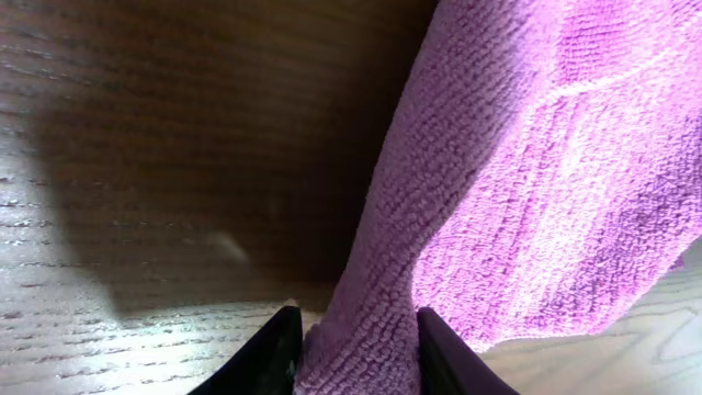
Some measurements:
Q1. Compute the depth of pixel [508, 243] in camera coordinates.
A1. 12.5 cm

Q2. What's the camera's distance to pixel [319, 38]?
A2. 8.2 cm

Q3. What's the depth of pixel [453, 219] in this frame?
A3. 11.1 cm

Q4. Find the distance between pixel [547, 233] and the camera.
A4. 13.7 cm

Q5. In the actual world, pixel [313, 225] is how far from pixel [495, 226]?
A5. 6.3 cm

